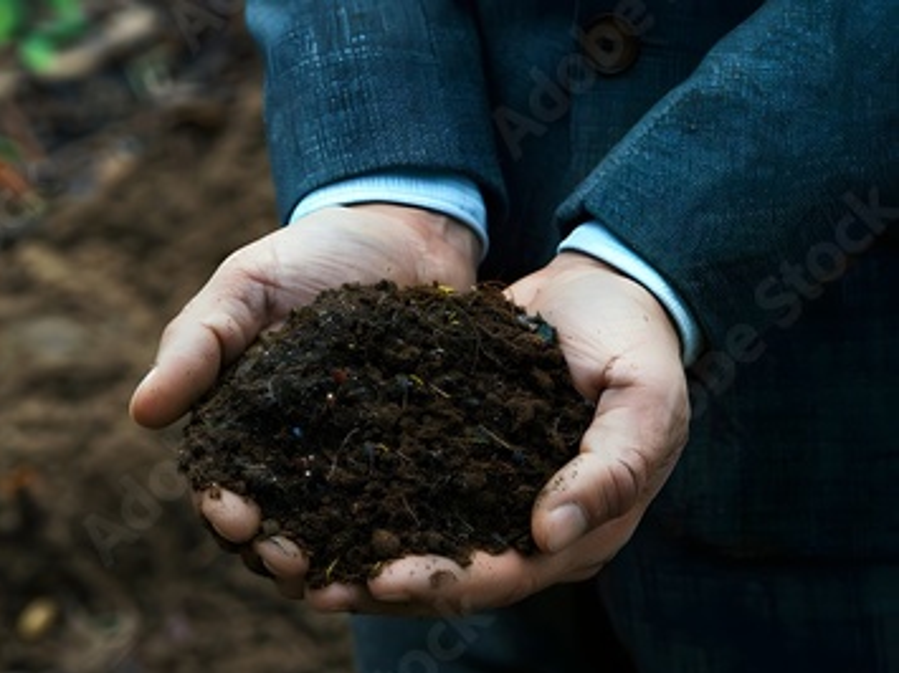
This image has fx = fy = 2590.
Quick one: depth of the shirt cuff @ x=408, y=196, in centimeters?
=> about 103.3 cm
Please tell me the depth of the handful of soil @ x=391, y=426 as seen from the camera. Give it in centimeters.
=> about 97.7 cm
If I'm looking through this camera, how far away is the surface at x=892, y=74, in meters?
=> about 0.931 m
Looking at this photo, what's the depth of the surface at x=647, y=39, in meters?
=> about 0.985 m
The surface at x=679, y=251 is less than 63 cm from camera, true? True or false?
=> false
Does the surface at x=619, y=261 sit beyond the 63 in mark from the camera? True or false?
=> false
